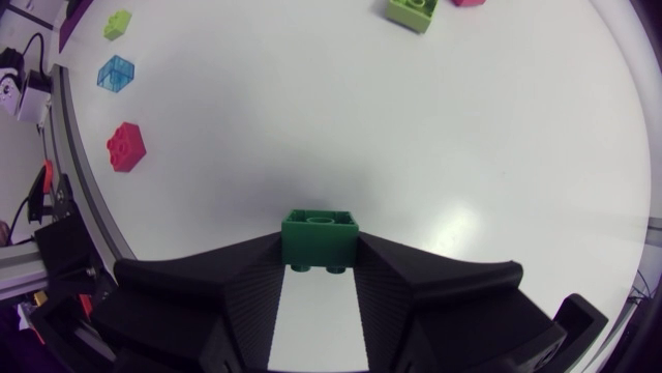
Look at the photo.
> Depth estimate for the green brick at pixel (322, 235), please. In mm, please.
Around 92 millimeters.
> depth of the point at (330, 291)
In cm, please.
14.4 centimeters or so.
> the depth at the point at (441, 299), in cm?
The point at (441, 299) sits about 3.8 centimeters away.
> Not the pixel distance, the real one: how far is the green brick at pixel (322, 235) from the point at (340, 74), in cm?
My estimate is 10.8 centimeters.
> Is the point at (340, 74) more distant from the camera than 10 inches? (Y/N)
N
